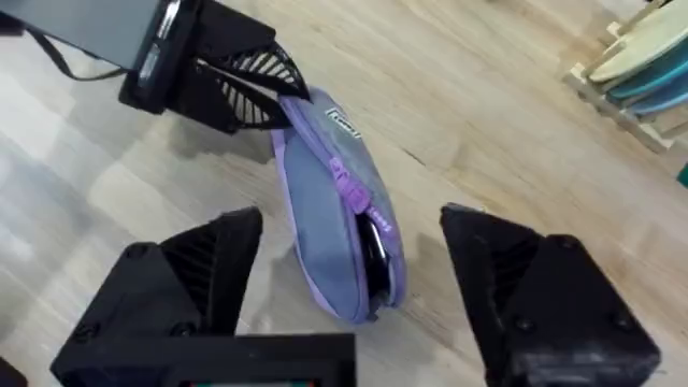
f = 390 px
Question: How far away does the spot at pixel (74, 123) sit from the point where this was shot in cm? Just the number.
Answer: 39.9

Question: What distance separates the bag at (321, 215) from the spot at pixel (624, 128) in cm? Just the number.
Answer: 34.5

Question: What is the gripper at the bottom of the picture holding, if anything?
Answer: Nothing, its fingers are open.

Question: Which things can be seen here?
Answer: A grey and purple zippered pouch, two black grippers, a wooden surface, and a wooden rack holding plate-like discs.

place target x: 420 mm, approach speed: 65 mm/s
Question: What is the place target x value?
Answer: The place target x value is 420 mm.

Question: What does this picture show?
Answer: Looking down at a wooden surface, a black gripper holds one end of a grey and purple zippered pouch, while another gripper's open fingers frame the bottom of the view.

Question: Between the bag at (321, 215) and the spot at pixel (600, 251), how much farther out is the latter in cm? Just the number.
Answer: 8.2

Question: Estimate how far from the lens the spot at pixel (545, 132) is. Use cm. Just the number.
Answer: 41.7

